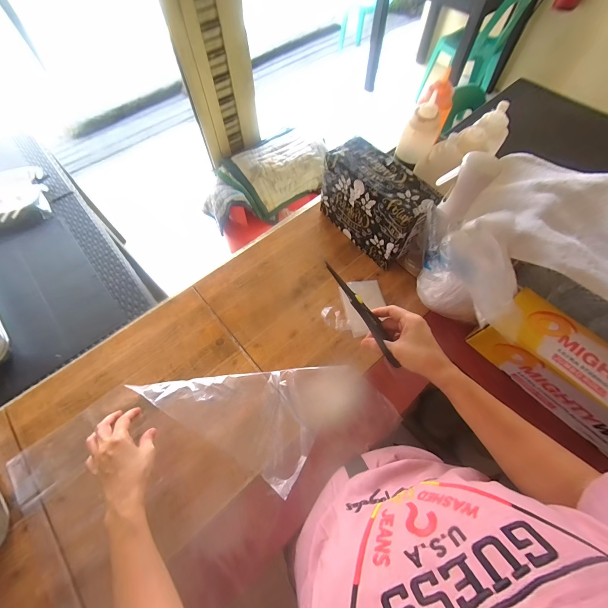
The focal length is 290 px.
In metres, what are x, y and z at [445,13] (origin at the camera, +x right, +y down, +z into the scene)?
(0.955, -1.964, 1.937)

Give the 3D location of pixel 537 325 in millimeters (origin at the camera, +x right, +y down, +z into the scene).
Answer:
(409, 37, 501)

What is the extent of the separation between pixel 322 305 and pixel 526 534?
18.72 inches

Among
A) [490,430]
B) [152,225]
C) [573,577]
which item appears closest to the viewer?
[573,577]

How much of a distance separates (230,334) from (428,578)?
48.7 centimetres

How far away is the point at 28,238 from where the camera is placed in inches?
31.70

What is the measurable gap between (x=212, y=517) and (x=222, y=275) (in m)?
0.456

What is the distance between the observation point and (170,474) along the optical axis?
0.488 metres

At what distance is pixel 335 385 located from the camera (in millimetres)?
549

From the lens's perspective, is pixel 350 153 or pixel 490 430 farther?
pixel 350 153

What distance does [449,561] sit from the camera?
201 mm

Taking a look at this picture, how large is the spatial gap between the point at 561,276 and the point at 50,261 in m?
1.176

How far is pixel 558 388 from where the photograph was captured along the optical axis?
0.493 metres

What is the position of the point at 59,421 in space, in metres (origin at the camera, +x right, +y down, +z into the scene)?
(-0.444, 0.214, 0.520)

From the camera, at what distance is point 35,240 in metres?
0.807

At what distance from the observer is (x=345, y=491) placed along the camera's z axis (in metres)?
0.322

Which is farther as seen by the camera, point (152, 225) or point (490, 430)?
point (152, 225)

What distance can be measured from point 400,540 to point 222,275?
0.566m

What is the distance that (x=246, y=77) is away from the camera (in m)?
1.064

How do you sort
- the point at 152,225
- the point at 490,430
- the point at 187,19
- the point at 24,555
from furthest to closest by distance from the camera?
the point at 152,225 > the point at 187,19 > the point at 24,555 > the point at 490,430

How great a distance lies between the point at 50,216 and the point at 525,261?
1.209 meters

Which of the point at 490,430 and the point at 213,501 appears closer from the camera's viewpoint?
the point at 490,430

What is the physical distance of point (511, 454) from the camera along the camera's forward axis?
354mm
